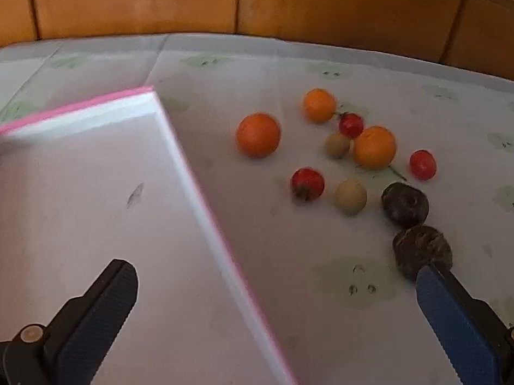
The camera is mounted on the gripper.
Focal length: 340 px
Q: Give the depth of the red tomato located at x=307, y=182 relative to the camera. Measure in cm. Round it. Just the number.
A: 26
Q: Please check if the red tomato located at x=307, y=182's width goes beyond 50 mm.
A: no
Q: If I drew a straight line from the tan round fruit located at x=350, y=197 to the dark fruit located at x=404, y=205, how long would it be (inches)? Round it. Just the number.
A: 2
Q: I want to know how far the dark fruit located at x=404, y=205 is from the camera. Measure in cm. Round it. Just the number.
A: 25
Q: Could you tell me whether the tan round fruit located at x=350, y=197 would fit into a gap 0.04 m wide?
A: yes
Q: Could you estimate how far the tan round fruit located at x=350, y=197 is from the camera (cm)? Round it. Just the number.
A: 26
